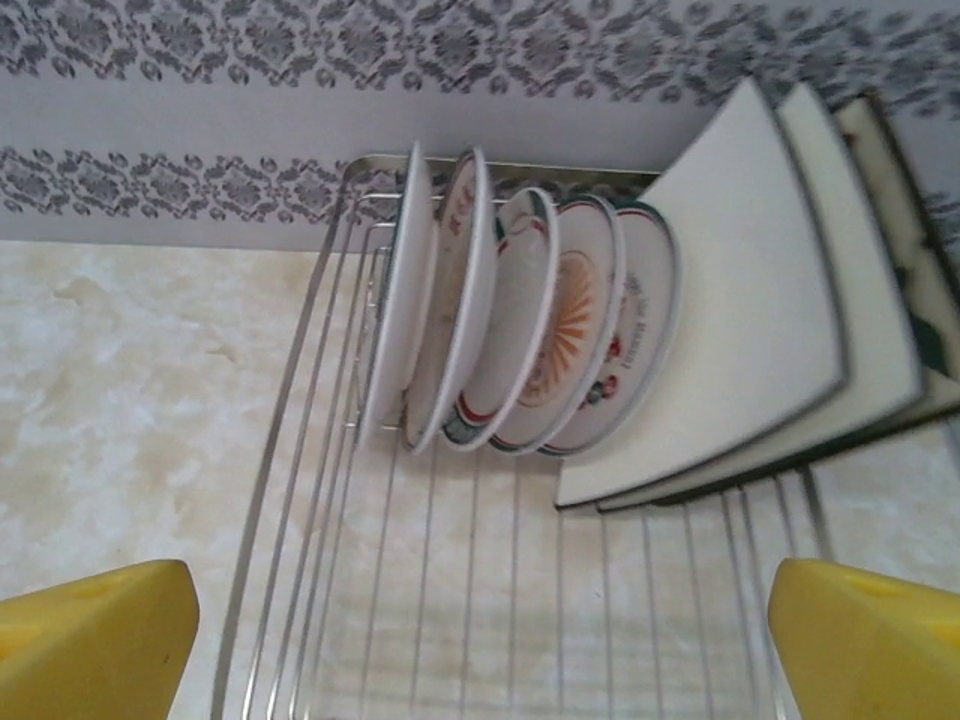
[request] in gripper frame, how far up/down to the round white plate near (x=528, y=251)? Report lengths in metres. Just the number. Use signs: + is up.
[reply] -0.030
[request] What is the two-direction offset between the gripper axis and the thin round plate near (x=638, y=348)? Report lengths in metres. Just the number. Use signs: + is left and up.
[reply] (-0.095, -0.072)
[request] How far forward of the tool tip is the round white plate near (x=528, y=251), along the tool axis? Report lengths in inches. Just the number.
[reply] 12.5
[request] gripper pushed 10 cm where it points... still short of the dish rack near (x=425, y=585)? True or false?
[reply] True
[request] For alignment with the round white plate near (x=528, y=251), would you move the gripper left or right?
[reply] right
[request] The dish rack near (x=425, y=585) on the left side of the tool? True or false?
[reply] True
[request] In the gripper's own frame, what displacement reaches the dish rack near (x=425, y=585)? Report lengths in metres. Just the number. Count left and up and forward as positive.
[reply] (0.038, -0.240, 0.231)
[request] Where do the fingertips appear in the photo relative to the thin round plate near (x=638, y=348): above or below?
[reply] Below
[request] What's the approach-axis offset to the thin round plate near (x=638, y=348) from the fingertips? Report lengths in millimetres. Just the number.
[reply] 254
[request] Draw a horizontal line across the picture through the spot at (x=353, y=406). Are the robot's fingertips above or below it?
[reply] Below
